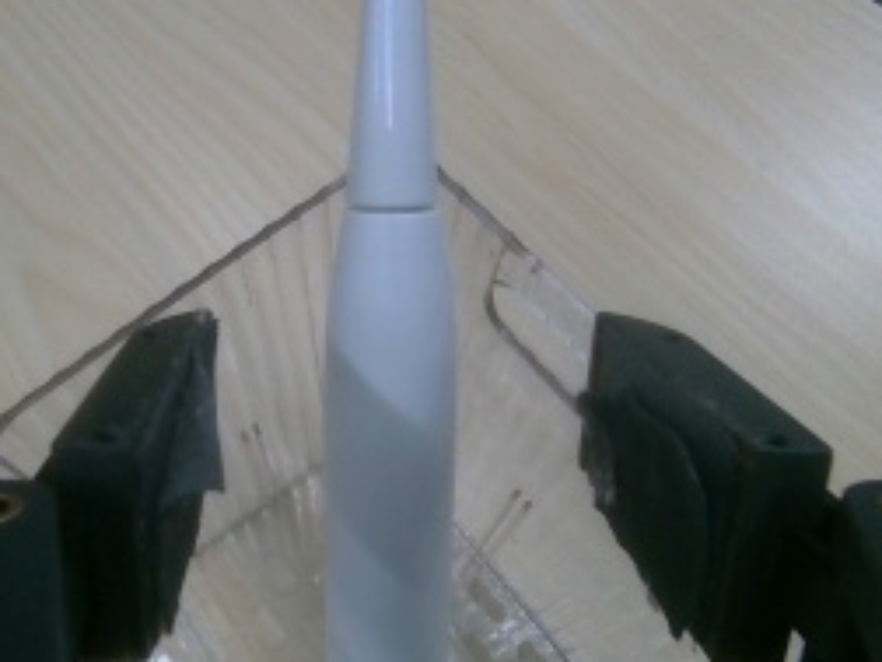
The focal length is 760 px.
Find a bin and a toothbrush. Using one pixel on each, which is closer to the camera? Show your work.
Bin: at (292, 299), depth ~ 14.7 cm
Toothbrush: at (390, 422), depth ~ 12.1 cm
Depths: 12.1 < 14.7
Closer to the camera: toothbrush
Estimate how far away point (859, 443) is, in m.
0.23
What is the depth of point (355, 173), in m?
0.12
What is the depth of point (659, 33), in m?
0.32
